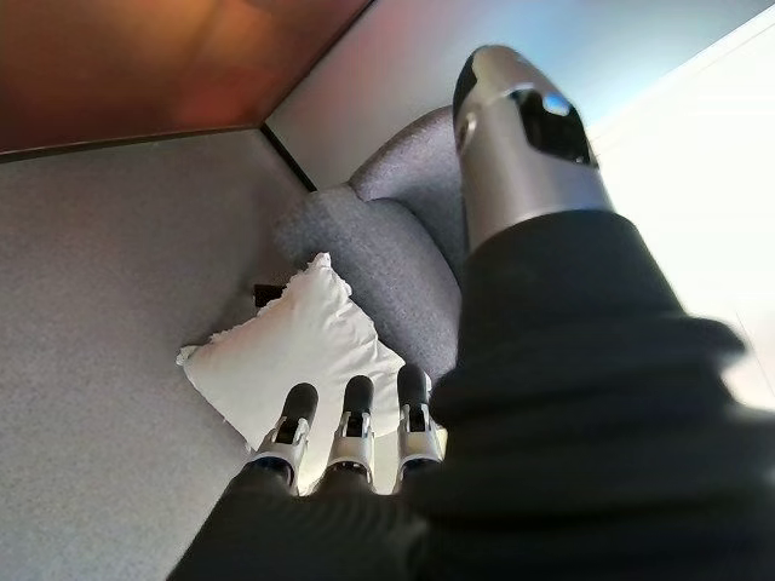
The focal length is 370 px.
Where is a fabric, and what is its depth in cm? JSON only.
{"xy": [313, 338], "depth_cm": 68.0}
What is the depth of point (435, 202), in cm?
119.2
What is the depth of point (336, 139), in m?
1.428
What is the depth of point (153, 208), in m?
0.874
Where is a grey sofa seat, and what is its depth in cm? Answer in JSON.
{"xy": [389, 224], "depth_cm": 96.2}
